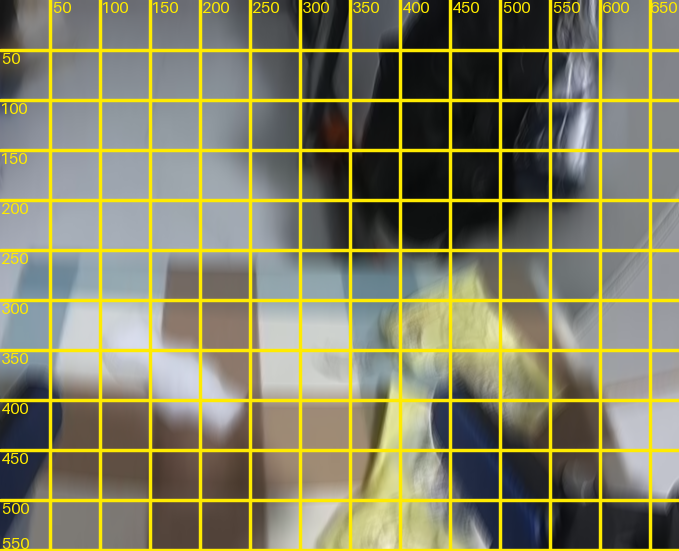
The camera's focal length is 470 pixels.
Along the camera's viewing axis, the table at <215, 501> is 22 cm out.
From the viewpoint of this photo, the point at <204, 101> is 126 cm away.
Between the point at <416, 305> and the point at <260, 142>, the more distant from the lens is the point at <260, 142>.
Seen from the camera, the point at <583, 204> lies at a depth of 47 cm.
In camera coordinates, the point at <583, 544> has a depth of 6 cm.
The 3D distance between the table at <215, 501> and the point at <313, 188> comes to 94 cm.
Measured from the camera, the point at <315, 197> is 108 cm away.
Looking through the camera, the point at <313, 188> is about 110 cm away.
